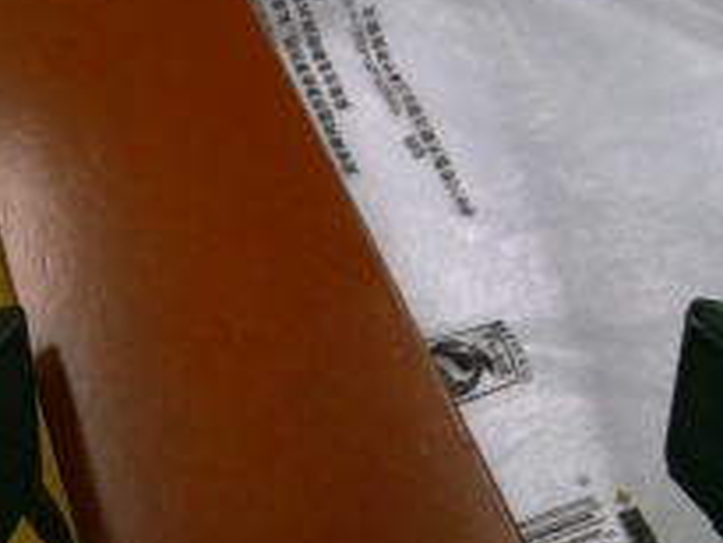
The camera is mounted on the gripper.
Estimate the distance from the camera to the surface at column 488, row 1. (in centimeters) Answer in a sentence.
The distance from the camera to the surface at column 488, row 1 is 19.3 centimeters.

Let me know the depth of the surface at column 721, row 294. (in centimeters) Answer in a sentence.
The distance between the camera and the surface at column 721, row 294 comes out to 16.3 centimeters.

the depth at the surface at column 294, row 171, in centimeters? Answer in a sentence.
The camera is separated from the surface at column 294, row 171 by 10.5 centimeters.

So which is further, the surface at column 22, row 82 or the surface at column 400, row 132? Answer in a sentence.
From the camera's viewpoint, the farther of the surface at column 22, row 82 and the surface at column 400, row 132 is the surface at column 400, row 132.

Please give distance of the surface at column 400, row 132 from the surface at column 294, row 171. (in centimeters) Answer in a sentence.
The vector from the surface at column 400, row 132 to the surface at column 294, row 171 has a length of 7.5 centimeters.

How far away from the viewer does the surface at column 717, row 220 sit, in centimeters? Answer in a sentence.
From the lens, the surface at column 717, row 220 is about 17.2 centimeters away.

